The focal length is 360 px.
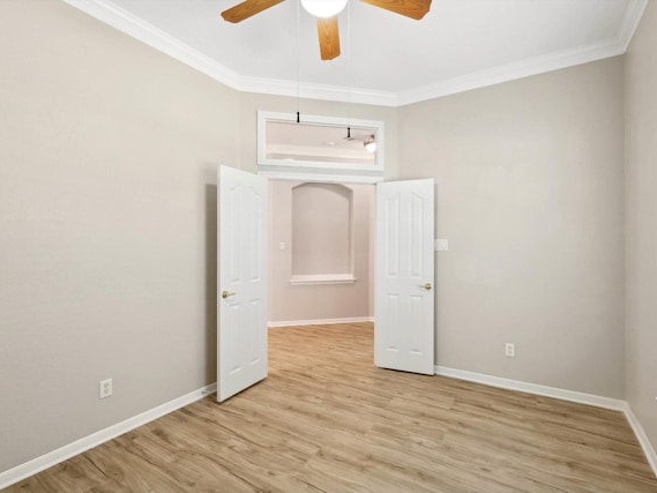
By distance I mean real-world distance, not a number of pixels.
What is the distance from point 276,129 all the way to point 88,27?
8.39 ft

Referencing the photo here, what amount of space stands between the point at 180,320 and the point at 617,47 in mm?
4068

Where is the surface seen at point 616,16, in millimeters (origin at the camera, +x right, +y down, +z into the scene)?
(2002, -1599, 2376)

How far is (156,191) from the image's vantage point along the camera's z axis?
279cm

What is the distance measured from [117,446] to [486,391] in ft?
9.42

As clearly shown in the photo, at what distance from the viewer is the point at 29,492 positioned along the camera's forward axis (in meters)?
1.96

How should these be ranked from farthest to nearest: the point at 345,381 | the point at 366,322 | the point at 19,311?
1. the point at 366,322
2. the point at 345,381
3. the point at 19,311

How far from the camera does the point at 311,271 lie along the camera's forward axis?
631cm

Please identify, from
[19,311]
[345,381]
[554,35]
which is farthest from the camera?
[345,381]

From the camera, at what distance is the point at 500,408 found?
2780 millimetres

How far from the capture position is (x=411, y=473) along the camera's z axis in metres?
2.02

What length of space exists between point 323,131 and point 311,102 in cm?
100

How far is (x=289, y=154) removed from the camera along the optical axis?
5524 mm

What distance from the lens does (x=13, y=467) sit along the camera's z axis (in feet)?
6.69

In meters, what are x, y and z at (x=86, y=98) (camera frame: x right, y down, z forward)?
(-1.55, -0.95, 2.36)

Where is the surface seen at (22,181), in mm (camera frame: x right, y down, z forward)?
(-1707, -362, 2073)

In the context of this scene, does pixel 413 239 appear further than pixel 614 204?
Yes

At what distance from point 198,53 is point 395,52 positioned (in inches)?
64.8

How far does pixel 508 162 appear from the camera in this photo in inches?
125

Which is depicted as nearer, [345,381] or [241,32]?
[241,32]

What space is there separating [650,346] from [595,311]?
29.0 inches

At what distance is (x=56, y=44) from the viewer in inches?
86.8

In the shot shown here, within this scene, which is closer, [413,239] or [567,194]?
[567,194]
